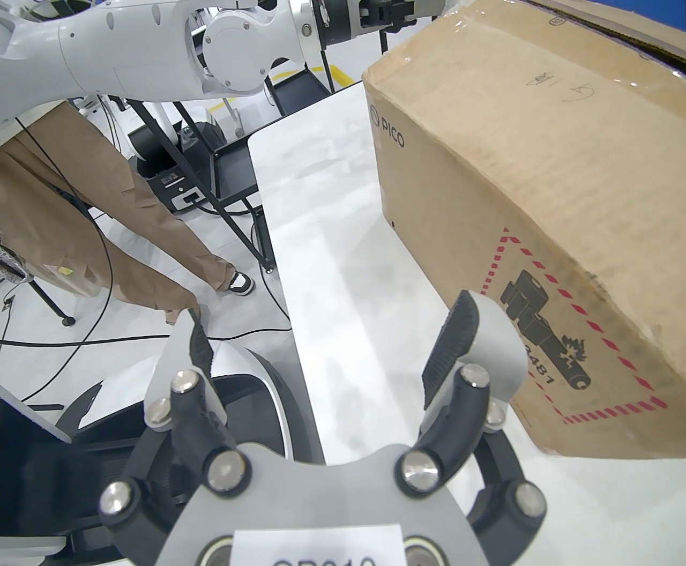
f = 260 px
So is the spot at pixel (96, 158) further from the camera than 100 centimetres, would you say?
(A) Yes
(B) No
(B) No
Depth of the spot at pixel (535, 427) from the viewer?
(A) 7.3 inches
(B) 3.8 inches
(A) 7.3 inches
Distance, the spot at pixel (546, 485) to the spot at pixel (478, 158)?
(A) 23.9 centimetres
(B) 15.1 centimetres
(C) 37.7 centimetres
(A) 23.9 centimetres
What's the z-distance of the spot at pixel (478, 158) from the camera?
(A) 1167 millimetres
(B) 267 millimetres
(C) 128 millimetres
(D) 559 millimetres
(C) 128 millimetres
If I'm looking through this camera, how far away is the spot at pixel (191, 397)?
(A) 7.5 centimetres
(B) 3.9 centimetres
(A) 7.5 centimetres
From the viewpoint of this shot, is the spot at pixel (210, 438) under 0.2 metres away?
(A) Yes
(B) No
(A) Yes
